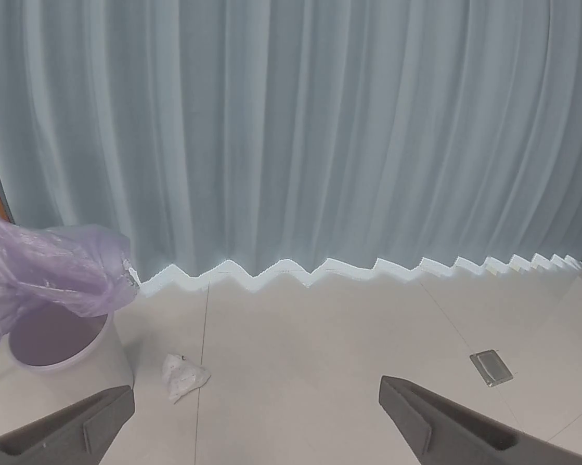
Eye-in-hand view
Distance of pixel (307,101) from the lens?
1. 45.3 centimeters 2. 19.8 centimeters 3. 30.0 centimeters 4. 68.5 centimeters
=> 4
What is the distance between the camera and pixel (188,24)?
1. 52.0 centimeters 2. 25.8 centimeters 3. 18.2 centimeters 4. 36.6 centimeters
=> 1
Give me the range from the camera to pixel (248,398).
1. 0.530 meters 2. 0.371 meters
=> 1
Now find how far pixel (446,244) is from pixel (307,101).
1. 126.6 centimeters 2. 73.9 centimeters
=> 2
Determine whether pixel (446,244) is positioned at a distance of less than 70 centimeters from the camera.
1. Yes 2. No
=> 2
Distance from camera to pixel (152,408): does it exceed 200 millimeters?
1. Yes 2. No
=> 1
